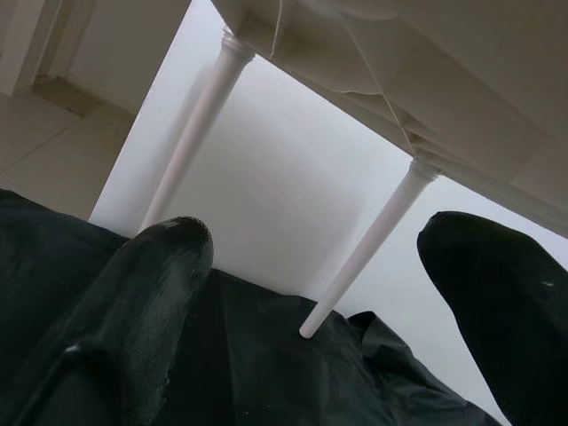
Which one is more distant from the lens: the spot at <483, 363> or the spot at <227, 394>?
The spot at <227, 394>
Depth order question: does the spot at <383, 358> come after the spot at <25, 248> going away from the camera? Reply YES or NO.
YES
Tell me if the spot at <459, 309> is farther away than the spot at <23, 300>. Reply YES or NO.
NO
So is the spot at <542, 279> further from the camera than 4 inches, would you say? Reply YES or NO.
NO
